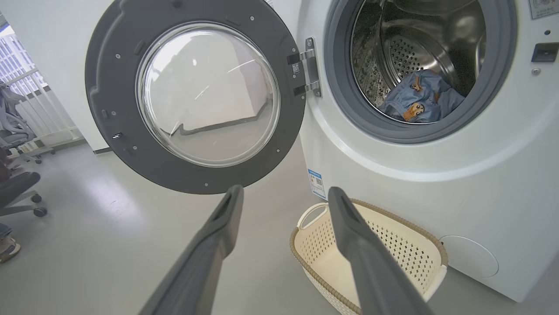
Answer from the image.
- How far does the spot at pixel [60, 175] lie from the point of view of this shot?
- 62.1 inches.
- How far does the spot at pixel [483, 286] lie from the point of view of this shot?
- 16.9 inches.
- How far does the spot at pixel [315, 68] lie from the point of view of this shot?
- 20.3 inches.
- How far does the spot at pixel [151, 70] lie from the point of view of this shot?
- 15.4 inches.
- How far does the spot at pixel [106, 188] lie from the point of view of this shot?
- 48.7 inches.
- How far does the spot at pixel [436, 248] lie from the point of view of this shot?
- 15.9 inches.
